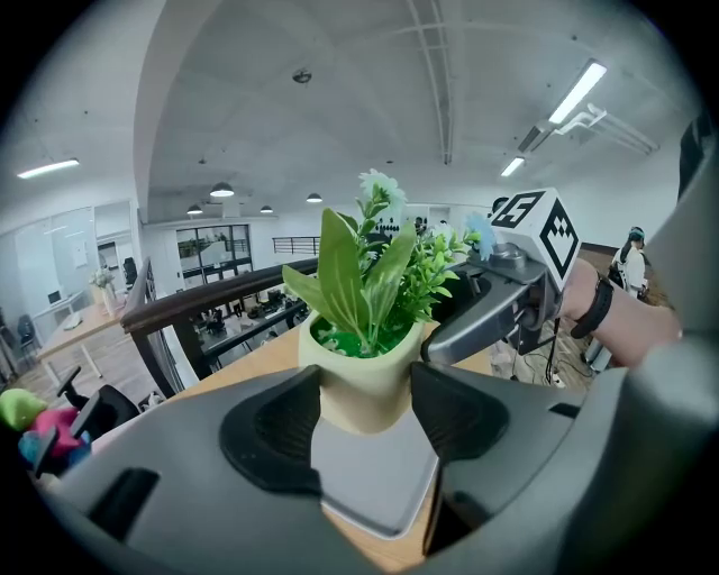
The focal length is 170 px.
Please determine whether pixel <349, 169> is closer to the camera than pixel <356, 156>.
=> no
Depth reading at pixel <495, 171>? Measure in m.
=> approximately 3.72 m
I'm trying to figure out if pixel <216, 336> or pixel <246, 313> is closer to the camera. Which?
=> pixel <216, 336>
